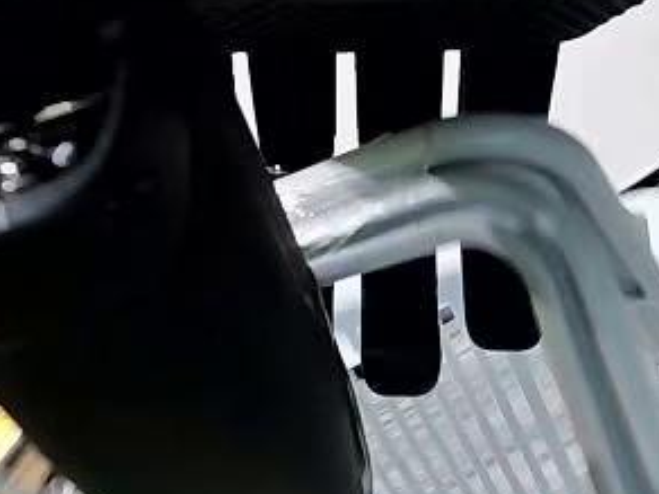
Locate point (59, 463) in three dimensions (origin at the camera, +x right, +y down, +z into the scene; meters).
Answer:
(-0.030, 0.024, 0.076)

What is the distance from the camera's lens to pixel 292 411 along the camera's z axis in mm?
79

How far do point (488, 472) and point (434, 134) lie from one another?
1.102 feet

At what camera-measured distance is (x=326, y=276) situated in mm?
95

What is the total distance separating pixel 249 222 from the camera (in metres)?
0.067

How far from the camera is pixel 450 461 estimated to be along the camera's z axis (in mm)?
382

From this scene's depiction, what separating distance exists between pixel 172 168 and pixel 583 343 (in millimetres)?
70

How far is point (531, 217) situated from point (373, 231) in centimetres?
2.1

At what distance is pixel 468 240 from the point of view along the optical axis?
0.294 feet

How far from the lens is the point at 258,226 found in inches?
2.69

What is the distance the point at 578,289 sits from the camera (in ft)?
0.308

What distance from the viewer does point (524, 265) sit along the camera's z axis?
0.302 feet

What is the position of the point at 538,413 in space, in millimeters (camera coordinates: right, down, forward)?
(114, 91, 366)

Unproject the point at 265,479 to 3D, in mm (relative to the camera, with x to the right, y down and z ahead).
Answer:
(-8, 28, 83)

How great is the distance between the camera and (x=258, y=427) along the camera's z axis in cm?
7.7
